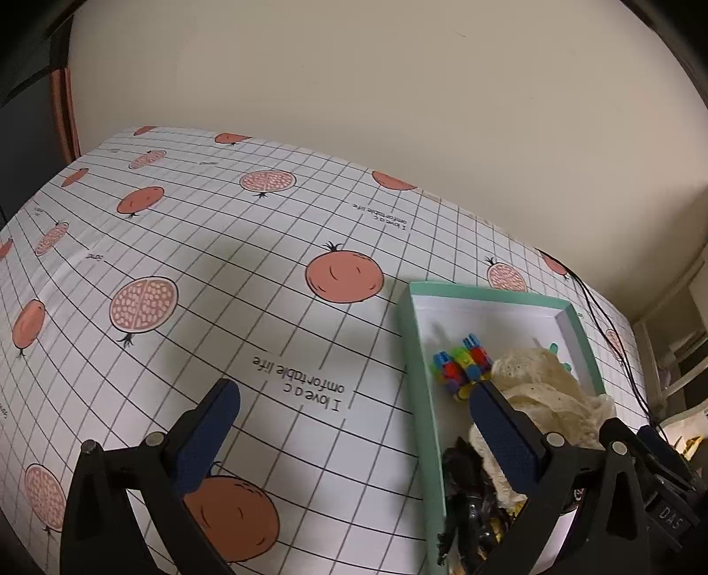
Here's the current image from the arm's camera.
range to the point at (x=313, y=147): 0.364 metres
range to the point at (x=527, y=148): 0.265 metres
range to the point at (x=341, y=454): 0.143 metres
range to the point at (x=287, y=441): 0.141 metres
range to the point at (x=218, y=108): 0.341 metres
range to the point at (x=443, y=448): 0.152 metres
